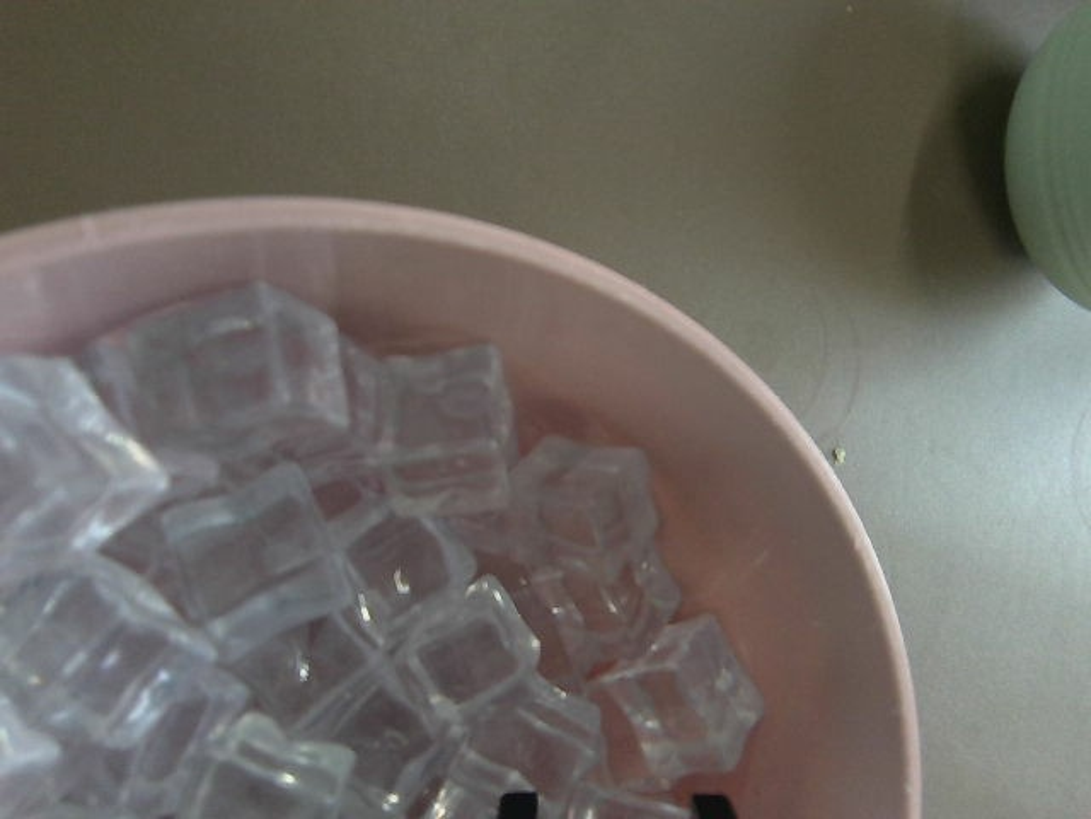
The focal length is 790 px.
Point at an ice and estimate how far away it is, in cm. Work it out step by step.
Pixel: (77, 478)
Edge pixels: (83, 376), (83, 550)
Size in the image = 550 − 376 = 174 px
True size ≈ 2.4 cm
Depth = focal length × true size / size in the image = 790 × 2.4 / 174 = 10.9 cm
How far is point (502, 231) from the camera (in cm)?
21.0
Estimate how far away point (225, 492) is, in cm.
13.3
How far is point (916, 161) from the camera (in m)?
0.279
